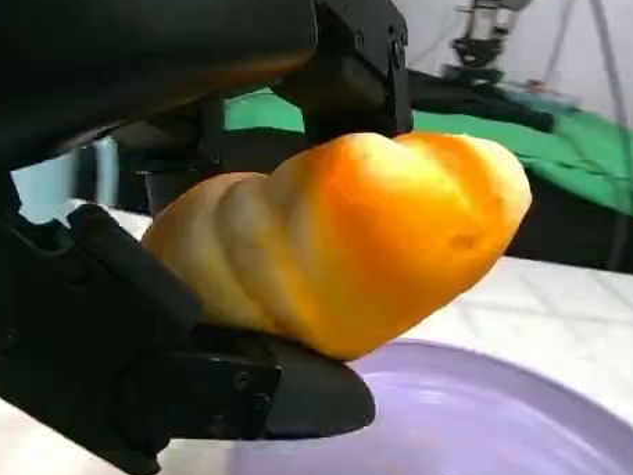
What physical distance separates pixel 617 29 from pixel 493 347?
1154 mm

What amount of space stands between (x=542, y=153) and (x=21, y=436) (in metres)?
0.533

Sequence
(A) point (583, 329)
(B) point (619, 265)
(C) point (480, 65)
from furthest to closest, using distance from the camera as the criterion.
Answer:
(C) point (480, 65)
(B) point (619, 265)
(A) point (583, 329)

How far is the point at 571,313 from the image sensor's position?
44.3 cm

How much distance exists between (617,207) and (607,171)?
4.1cm

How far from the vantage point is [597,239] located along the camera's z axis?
1.861ft

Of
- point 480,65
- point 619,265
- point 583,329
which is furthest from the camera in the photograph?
point 480,65

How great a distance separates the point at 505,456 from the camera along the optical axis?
0.863ft

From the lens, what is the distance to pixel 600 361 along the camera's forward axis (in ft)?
1.236

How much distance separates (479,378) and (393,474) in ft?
0.293

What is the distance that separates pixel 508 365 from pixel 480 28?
2.049ft

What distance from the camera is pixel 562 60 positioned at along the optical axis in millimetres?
1240

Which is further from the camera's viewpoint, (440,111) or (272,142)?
(440,111)

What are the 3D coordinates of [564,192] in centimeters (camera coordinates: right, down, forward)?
(25.2, -4.6, 54.9)

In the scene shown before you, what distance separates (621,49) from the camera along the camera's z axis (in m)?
1.220

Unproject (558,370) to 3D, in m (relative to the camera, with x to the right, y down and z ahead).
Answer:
(0.158, 0.087, 0.358)

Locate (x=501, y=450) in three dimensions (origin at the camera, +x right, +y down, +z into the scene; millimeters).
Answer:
(89, 103, 266)

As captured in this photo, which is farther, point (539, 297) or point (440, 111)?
point (440, 111)

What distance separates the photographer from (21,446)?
229 mm

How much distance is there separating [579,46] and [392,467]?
126.2cm

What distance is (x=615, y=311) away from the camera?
0.462 meters

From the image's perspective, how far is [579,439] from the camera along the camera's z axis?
0.276 meters

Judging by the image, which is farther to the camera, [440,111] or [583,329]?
[440,111]
